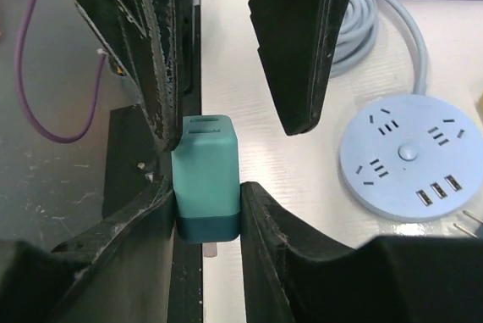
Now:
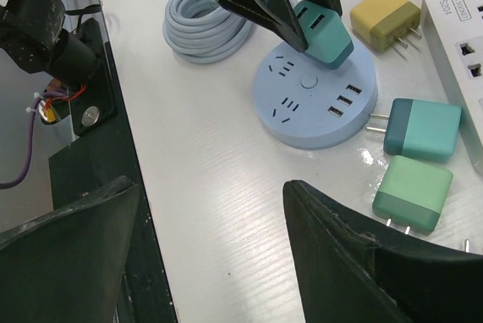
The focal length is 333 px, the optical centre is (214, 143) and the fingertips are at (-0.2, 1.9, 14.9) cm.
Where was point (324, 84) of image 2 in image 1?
[424, 162]
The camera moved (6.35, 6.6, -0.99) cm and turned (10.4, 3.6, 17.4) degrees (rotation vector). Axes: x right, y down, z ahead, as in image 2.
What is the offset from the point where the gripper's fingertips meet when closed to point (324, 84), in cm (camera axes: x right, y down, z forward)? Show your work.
Match in image 1: (424, 162)
Lens distortion: small
Corrected for the turn = (424, 162) rotated by (-10.4, -3.6, -17.4) degrees = (403, 161)
Shift in x = 403 - 324 = 79 px
Pixels from centre = 403 - 214 = 189 px
Depth = (focal length × move right - pixels from centre × move ahead) / shift = (333 × 6.35 - 189 × (-0.99)) / 79 = (2114.55 - (-187.11)) / 79 = 2301.66 / 79 = 29.1 cm
Right of the camera = (x - centre x) × depth / focal length = (324 - 214) × 29.1 / 333 = 9.6 cm
Down from the camera = (y - centre y) × depth / focal length = (84 - 143) × 29.1 / 333 = -5.2 cm
From the fingertips = (right, down, depth) - fingertips = (9.6, -5.2, 29.1) - (-0.2, 1.9, 14.9) = (9.8, -7.1, 14.2) cm
Is that point where the fingertips would close? no
